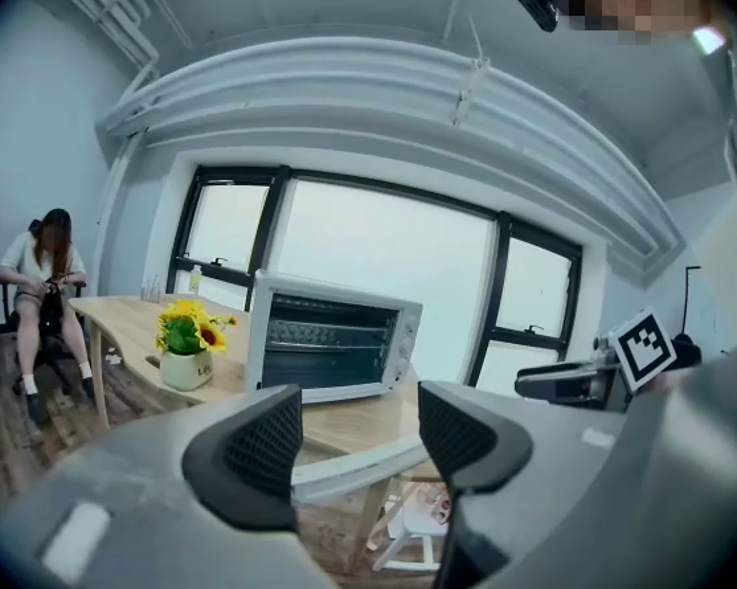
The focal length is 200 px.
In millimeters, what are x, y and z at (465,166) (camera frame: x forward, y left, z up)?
(997, -587, 755)

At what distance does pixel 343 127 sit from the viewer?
0.979 meters

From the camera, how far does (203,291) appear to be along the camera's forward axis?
1317mm

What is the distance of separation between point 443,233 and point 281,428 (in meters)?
1.468

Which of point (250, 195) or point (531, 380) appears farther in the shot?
point (250, 195)

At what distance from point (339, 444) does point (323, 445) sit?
0.093 ft

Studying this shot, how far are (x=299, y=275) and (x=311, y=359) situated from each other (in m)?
1.021

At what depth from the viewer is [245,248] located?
4.389ft

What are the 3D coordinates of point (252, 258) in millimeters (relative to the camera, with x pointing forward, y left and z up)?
(1251, 814, 244)

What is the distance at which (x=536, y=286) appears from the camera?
1.333 meters

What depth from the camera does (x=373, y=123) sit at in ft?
3.199

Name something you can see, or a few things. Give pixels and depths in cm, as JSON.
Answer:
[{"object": "oven", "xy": [328, 335], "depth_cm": 43.6}]

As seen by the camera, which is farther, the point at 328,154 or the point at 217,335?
the point at 328,154

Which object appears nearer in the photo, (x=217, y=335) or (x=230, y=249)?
(x=217, y=335)

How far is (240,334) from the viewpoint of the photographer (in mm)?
677

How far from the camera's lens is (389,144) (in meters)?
0.992

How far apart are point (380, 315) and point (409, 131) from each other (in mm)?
1154

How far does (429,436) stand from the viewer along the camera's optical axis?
0.082 meters
